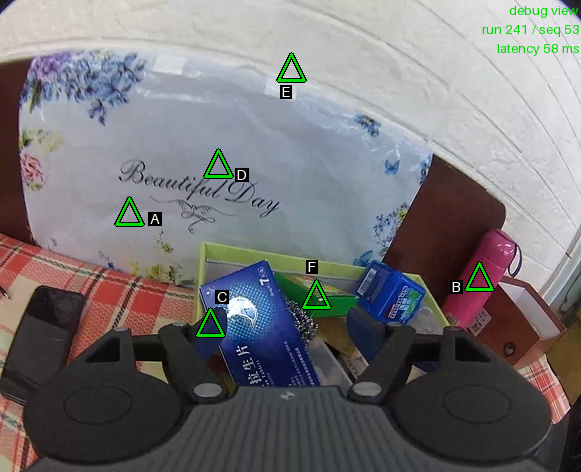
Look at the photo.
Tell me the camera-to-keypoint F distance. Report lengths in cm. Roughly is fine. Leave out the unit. 22
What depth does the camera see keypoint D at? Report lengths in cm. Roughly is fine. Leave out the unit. 25
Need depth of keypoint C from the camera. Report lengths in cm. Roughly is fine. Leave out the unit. 12
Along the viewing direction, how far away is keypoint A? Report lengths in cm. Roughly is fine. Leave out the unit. 26
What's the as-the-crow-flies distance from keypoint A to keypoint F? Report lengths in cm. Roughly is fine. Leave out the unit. 22
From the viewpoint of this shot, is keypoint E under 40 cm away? yep
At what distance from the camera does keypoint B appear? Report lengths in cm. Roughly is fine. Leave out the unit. 33
